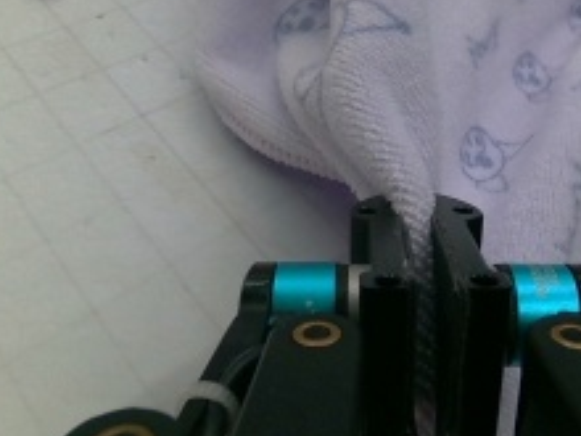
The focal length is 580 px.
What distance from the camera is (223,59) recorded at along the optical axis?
16.7 centimetres

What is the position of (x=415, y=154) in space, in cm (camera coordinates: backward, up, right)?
(-10.7, 1.2, 2.4)

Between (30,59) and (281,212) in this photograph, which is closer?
(281,212)

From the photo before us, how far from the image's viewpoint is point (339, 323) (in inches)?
2.86

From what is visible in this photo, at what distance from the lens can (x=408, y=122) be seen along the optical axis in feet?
0.367

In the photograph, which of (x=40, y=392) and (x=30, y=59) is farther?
(x=30, y=59)

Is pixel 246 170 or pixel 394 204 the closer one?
pixel 394 204

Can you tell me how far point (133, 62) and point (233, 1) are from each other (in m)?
0.040

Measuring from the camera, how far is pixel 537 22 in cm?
18.3

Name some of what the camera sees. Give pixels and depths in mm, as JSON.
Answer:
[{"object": "hem", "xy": [376, 165], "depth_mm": 106}]

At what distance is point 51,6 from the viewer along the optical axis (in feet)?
0.656

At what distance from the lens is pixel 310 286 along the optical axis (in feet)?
0.272

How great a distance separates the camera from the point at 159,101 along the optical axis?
178 millimetres

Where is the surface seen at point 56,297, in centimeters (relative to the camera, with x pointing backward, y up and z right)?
(-13.8, -1.8, -5.3)

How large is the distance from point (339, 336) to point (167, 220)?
92 mm

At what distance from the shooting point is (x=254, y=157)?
0.547 ft

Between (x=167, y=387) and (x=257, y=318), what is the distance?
0.057 metres

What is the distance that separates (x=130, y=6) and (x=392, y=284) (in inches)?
6.47
